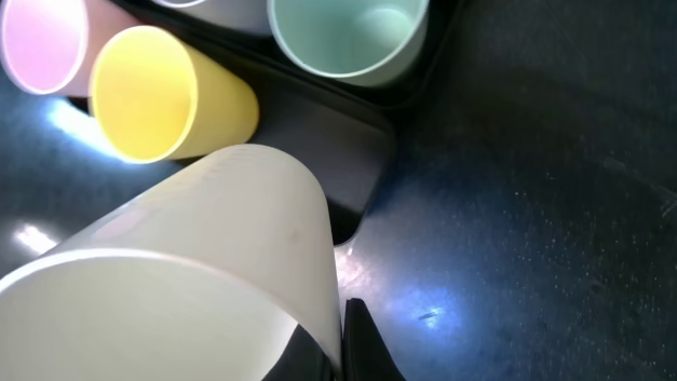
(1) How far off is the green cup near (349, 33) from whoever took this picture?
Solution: The depth is 9.4 inches.
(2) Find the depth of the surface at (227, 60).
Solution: Roughly 10.7 inches from the viewpoint.
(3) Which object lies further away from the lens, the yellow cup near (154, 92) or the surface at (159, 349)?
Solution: The yellow cup near (154, 92) sits farther back.
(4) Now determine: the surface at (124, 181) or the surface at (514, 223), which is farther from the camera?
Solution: The surface at (124, 181) is farther.
